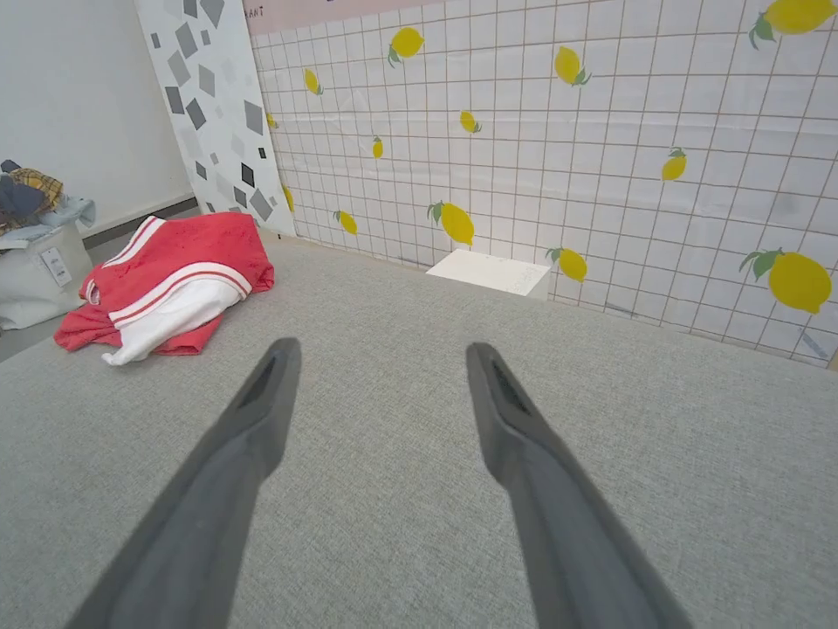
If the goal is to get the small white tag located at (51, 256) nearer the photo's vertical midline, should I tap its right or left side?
Left.
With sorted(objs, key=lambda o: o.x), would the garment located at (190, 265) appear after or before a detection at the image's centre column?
Before.
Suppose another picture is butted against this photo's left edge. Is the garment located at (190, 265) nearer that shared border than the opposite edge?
Yes.
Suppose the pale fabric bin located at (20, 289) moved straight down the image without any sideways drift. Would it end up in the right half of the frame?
No.
